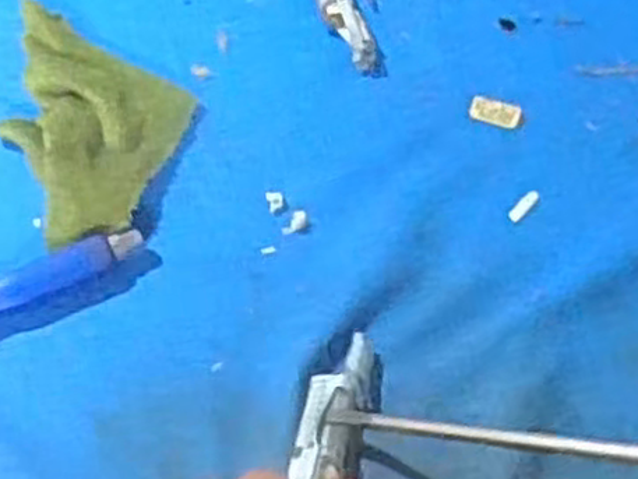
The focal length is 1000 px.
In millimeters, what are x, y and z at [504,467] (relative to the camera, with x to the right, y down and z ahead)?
(74, 91, 408)

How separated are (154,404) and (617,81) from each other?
0.314 metres

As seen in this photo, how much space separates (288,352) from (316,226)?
7.9cm

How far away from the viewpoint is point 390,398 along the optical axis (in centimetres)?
42.9

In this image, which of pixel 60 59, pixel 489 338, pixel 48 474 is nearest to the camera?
pixel 48 474

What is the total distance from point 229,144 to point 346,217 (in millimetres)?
76

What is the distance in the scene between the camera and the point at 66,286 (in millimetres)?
450

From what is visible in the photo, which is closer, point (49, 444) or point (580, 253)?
point (49, 444)

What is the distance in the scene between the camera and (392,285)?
0.469m

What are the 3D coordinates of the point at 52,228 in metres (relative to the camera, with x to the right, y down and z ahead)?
(-0.126, -0.005, 0.465)

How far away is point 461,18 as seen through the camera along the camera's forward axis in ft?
1.939

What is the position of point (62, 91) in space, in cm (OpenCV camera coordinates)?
(-13.2, -7.6, 50.5)

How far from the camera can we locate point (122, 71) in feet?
1.740

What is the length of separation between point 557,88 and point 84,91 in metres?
0.257

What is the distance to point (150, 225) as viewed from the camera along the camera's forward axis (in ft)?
1.588

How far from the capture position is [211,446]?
1.347 ft

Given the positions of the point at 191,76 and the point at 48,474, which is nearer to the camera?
the point at 48,474

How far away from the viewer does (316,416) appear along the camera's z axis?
15.98 inches

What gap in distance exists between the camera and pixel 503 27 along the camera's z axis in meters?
0.588

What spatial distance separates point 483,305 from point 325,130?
5.08 inches

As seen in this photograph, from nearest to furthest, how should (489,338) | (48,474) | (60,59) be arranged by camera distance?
(48,474), (489,338), (60,59)

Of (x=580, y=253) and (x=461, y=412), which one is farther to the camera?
(x=580, y=253)

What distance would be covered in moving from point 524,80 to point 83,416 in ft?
0.994
